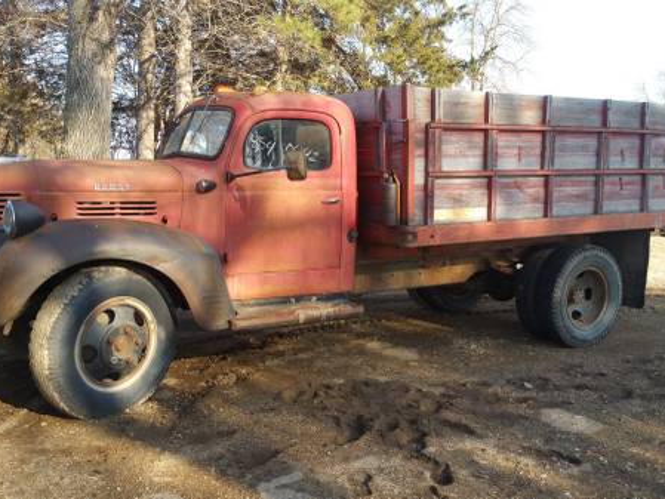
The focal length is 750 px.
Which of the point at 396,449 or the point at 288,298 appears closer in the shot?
the point at 396,449

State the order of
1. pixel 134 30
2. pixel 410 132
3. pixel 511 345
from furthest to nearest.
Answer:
pixel 134 30 > pixel 511 345 > pixel 410 132

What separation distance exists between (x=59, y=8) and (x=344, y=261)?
10786mm

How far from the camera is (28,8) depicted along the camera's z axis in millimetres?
13816

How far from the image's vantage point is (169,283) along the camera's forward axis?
4.90m

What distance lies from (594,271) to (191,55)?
8.63 metres

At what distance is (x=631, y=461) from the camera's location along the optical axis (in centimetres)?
398

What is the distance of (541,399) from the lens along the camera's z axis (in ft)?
16.6

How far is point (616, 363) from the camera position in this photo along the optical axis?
604cm

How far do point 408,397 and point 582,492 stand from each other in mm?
1585

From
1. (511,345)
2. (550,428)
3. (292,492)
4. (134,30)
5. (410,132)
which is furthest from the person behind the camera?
(134,30)

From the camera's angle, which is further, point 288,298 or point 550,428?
point 288,298

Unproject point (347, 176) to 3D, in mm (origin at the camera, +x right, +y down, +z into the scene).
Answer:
(112, -544, 5629)

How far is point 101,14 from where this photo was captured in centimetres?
898

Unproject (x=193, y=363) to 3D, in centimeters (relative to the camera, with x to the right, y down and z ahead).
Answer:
(-108, 89, 589)

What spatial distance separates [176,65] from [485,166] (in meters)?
8.36

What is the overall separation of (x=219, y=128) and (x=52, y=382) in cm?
209

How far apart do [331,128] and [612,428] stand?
2.84 m

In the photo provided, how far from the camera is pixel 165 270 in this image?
470cm

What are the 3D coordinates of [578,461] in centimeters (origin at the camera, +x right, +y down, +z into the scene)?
(132, 113, 397)

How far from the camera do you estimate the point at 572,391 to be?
5249 millimetres

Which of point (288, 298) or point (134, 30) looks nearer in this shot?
point (288, 298)

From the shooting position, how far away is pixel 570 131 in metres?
6.31
